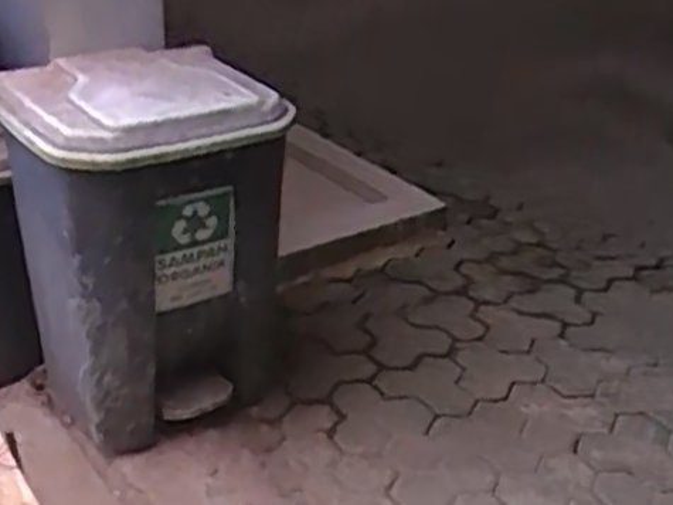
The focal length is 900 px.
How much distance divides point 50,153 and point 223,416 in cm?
63.0

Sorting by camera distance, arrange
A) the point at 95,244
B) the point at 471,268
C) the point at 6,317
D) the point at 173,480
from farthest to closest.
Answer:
the point at 471,268 > the point at 6,317 > the point at 173,480 > the point at 95,244

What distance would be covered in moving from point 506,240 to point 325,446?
1.049 m

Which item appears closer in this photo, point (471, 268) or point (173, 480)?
point (173, 480)

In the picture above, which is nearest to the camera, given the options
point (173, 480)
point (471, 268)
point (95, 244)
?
point (95, 244)

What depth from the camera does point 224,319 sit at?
5.243 ft

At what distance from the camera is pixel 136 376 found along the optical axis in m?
1.534

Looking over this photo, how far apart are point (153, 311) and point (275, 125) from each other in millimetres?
365

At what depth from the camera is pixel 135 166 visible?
1384 millimetres

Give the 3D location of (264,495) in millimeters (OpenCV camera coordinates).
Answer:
(-122, 411, 1525)

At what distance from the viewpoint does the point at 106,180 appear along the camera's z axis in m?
1.373

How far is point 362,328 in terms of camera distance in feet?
6.429

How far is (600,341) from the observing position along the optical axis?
2.026 meters

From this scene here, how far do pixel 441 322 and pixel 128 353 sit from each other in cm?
76.3

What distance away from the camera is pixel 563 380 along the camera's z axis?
71.84 inches

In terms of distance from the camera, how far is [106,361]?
4.995ft

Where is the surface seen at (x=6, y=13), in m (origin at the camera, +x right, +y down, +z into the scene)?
(-0.624, -0.452, 1.712)

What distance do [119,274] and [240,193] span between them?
0.779 ft

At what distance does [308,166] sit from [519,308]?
99.9cm

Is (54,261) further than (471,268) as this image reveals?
No

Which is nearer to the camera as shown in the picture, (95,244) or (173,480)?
(95,244)

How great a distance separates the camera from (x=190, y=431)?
163.9 centimetres

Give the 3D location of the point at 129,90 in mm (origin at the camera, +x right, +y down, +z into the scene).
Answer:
(-323, -253, 1410)
